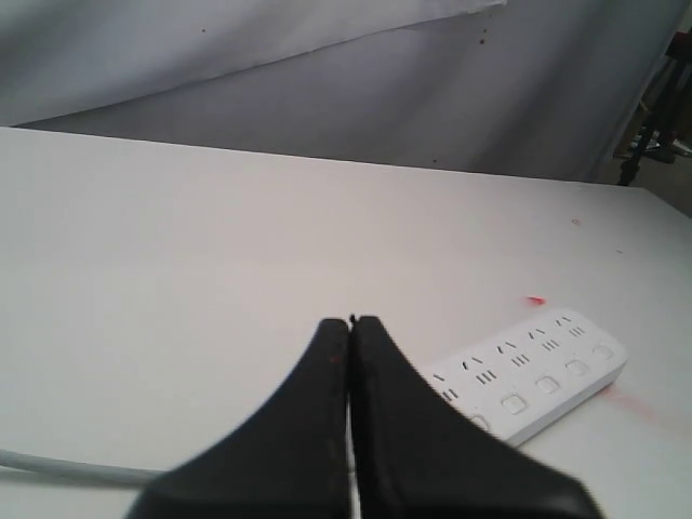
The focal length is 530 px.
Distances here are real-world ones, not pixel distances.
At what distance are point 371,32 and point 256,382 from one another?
0.722 metres

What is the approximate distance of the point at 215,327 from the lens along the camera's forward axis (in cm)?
39.3

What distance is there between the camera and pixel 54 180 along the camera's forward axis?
507 mm

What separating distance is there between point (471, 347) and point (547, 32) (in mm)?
835

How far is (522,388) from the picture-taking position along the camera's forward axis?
38.0cm

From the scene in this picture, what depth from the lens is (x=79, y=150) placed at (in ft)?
1.857

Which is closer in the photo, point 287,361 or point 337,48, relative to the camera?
point 287,361

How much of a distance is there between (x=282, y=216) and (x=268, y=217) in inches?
0.63

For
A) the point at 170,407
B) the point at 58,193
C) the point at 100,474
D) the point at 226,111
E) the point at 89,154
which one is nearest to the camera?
the point at 100,474

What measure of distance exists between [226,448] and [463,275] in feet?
1.616

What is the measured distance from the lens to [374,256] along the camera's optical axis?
0.529 meters

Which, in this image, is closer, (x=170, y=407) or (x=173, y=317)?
(x=170, y=407)

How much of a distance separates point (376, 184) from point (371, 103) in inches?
14.43

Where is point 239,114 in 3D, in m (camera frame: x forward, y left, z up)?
(0.907, 0.178, 0.207)

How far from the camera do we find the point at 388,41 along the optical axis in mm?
937

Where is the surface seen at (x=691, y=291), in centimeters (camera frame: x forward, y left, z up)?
(63.7, -41.1, -6.6)

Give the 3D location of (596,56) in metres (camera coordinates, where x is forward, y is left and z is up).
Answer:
(1.084, -0.508, 0.361)

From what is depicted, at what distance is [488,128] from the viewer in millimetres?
1113

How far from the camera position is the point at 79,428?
0.302m

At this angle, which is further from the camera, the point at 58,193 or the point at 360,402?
the point at 58,193

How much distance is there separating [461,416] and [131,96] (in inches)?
33.33

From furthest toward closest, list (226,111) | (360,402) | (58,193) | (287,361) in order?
(226,111)
(58,193)
(287,361)
(360,402)

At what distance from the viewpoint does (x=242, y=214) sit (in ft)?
1.764
